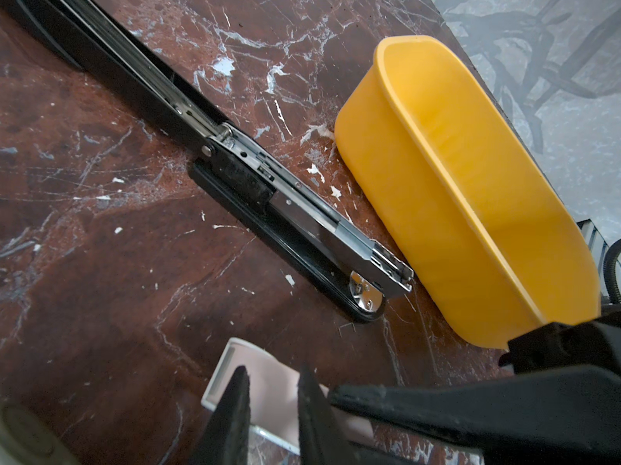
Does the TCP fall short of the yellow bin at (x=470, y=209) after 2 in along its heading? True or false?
true
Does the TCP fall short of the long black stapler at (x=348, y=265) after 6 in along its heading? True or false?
false
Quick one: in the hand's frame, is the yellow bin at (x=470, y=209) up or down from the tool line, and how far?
up by 2.9 cm
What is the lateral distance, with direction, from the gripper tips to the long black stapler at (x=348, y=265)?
right by 4.7 cm
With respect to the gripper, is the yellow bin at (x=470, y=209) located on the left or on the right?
right
